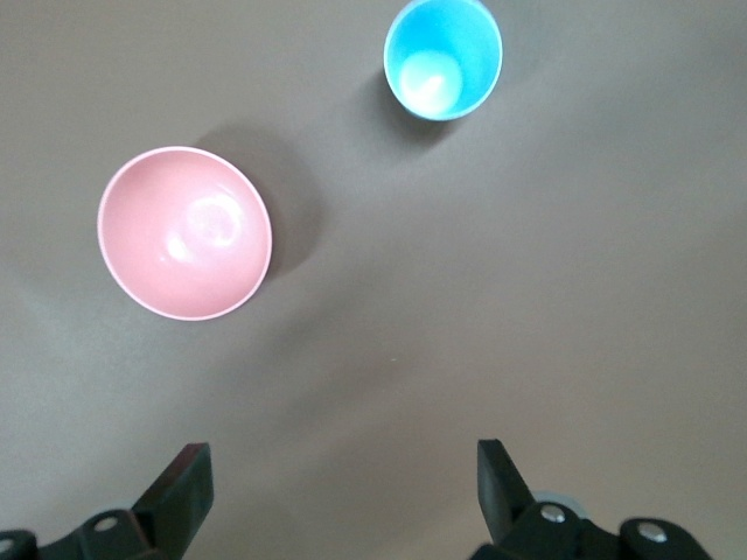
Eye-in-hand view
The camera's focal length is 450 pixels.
Find the cup. Give the pixel, then the depth in cm. If it isn't there, say unknown.
(442, 58), 35.5 centimeters
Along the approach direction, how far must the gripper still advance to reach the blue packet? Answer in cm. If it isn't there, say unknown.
unknown
which direction should the robot hand go, and how much, to face the pink bowl seen at (186, 231) straight on
Answer in cm. If it isn't there, say unknown.
15.1 centimeters to the left and 7.7 centimeters up.
